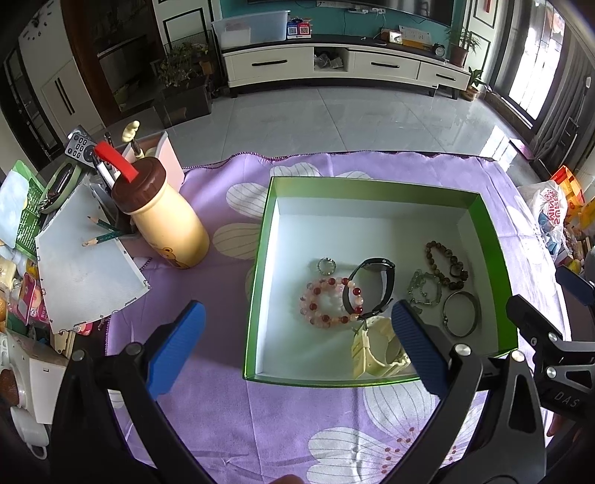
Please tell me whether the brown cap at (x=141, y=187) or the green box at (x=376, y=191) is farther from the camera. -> the green box
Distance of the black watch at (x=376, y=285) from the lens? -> about 25.1 centimeters
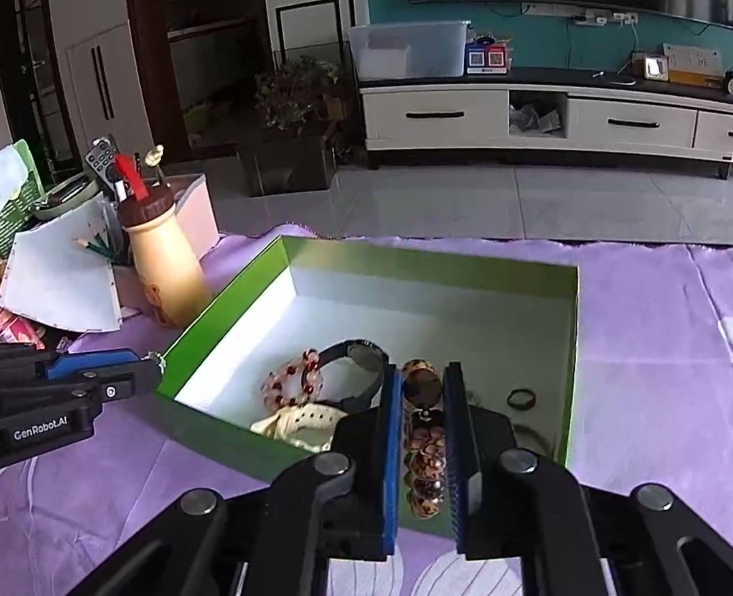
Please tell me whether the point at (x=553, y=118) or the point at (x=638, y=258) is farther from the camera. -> the point at (x=553, y=118)
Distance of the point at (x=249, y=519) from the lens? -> about 7.1 centimeters
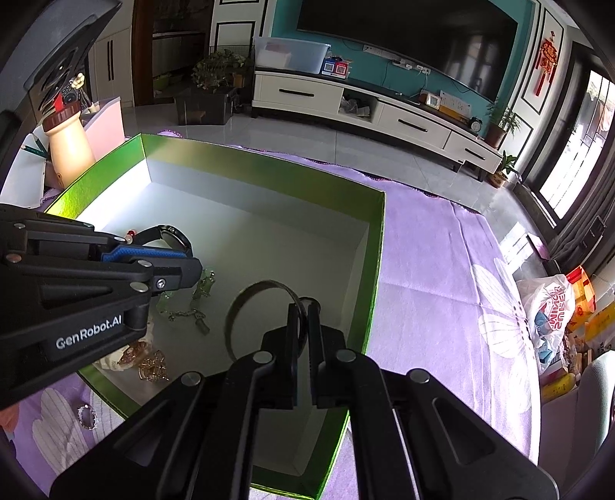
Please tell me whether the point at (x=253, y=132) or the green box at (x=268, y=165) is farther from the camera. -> the point at (x=253, y=132)
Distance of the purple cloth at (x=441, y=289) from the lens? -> about 22.2 centimeters
